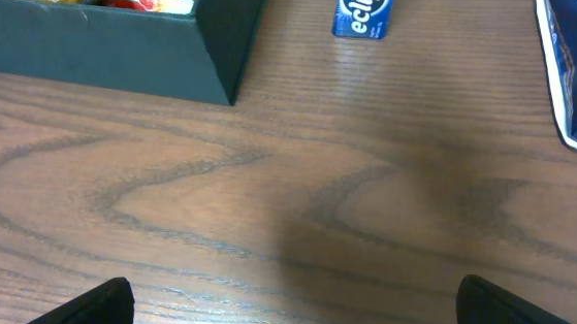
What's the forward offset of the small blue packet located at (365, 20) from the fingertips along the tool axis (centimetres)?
18.1 cm.

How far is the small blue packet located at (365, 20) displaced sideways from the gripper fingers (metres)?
0.051 m right.

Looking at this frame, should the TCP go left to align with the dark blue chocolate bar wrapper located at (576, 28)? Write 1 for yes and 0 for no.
0

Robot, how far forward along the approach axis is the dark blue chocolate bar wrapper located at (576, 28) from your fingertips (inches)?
6.5 in.

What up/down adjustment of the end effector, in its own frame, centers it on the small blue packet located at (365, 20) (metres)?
0.076 m up.

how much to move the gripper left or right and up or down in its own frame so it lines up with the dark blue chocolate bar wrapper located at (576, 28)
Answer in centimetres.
18.3 cm right and 7.1 cm up.

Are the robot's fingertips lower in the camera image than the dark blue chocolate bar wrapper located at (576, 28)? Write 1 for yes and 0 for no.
1.

